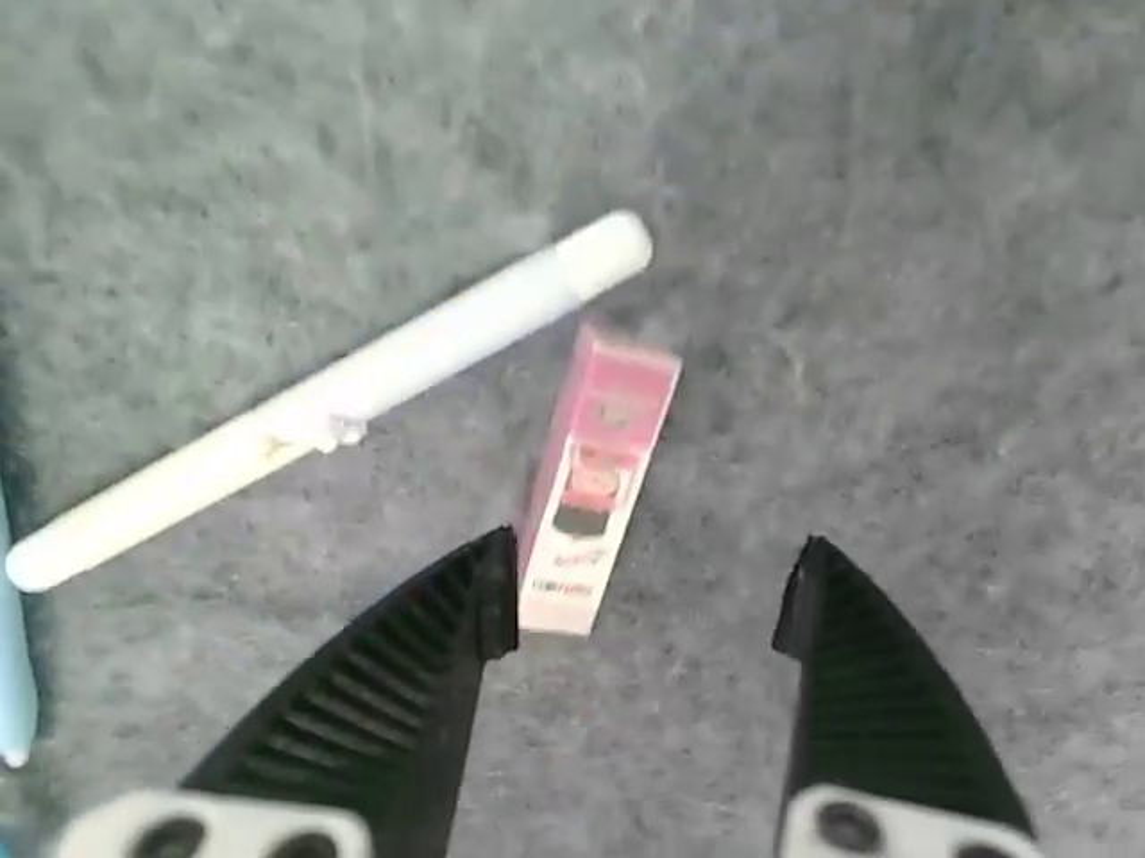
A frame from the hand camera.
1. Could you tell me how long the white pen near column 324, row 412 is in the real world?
14.2 cm
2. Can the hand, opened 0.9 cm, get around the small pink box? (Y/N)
N
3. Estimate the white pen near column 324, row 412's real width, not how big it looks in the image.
1.4 cm
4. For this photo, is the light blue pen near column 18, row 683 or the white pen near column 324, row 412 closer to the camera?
the white pen
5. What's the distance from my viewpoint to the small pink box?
14.7 cm
